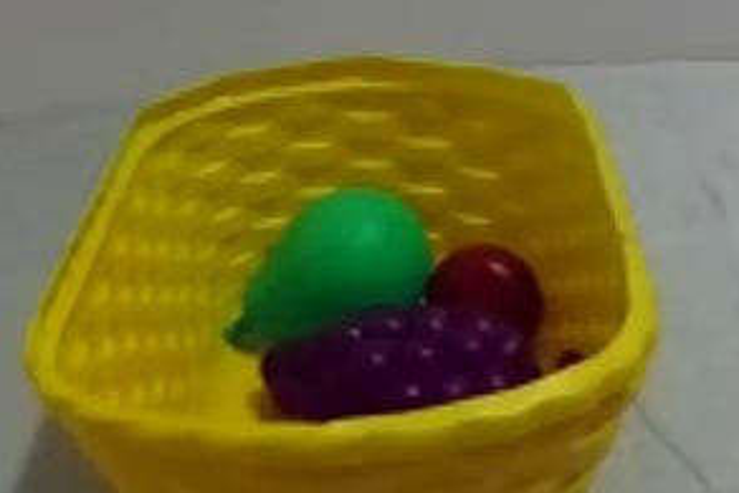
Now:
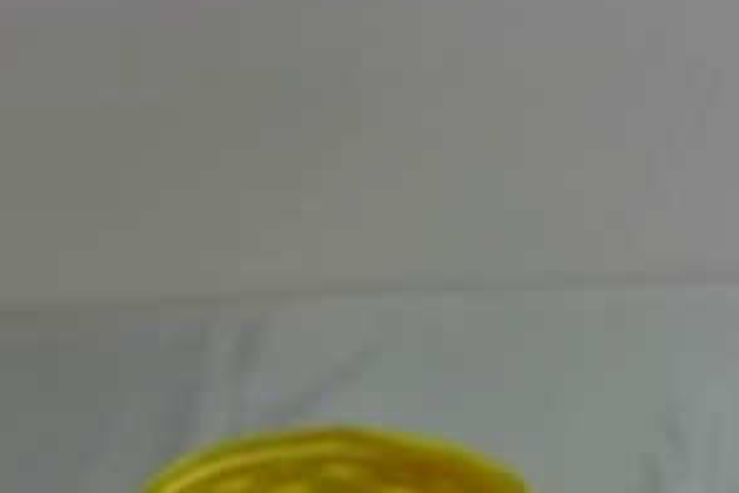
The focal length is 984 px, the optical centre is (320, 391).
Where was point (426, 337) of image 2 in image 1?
hidden
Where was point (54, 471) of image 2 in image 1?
[62, 226]
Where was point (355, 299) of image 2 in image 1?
hidden
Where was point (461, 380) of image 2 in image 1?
hidden
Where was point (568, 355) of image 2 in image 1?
[609, 112]
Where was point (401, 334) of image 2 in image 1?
hidden
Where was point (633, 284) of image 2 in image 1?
[672, 63]
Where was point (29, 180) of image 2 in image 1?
out of view
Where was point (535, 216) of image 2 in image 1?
out of view
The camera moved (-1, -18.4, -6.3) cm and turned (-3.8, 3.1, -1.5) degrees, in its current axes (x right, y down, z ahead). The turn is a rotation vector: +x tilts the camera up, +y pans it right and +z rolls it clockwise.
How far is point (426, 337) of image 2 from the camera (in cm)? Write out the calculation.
In image 1: hidden, so can't triangulate
Depth ~ 66.0 cm
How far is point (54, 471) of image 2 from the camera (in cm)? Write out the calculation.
In image 1: (62, 226)
Lens distortion: too large to triangulate
Depth ~ 59.1 cm
